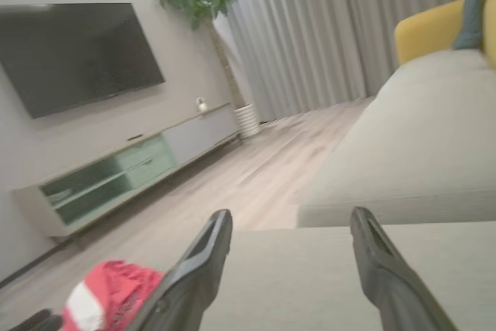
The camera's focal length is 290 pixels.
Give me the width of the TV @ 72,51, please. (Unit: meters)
0.75
